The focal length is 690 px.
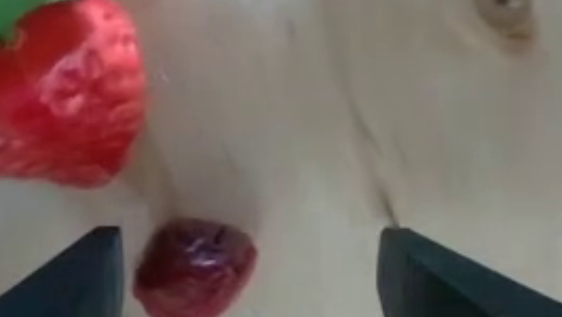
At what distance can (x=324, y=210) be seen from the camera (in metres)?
0.123

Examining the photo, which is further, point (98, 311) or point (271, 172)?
point (271, 172)

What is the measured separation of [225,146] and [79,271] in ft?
0.137

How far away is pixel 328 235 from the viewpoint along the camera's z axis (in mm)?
125

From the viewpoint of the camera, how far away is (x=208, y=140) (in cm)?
11.9

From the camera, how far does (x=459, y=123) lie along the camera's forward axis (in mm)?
117

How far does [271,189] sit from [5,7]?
0.055 m

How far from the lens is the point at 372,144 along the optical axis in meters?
0.119

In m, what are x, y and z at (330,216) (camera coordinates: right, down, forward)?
(0.008, 0.010, 0.124)

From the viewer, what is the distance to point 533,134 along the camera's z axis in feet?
0.383

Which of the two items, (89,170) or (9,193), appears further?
(9,193)

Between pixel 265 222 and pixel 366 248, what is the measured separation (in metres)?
0.019

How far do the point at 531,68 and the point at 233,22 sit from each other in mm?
48

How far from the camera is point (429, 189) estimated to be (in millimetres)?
121

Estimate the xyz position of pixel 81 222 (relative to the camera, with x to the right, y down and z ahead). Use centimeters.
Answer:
(-3.7, 1.2, 12.5)

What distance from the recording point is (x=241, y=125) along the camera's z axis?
4.63 inches

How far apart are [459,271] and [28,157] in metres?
0.060

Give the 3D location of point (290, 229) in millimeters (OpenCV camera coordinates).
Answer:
(1, 13, 125)

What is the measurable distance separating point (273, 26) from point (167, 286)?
0.047 m

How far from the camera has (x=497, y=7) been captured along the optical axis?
10.9 cm

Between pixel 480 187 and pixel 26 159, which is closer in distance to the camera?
pixel 26 159
